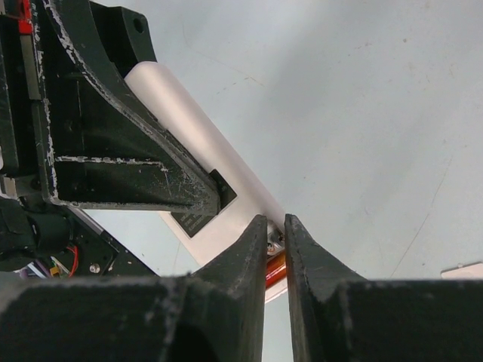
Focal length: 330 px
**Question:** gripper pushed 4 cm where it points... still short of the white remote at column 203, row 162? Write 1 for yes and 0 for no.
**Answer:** 0

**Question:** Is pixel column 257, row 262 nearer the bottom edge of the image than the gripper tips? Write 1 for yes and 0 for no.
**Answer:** 1

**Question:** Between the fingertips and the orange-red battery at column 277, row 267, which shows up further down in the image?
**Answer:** the orange-red battery at column 277, row 267

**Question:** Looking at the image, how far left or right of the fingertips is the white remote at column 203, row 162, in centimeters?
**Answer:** left: 3.4 cm

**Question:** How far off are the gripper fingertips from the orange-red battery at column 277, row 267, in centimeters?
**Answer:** approximately 2.5 cm

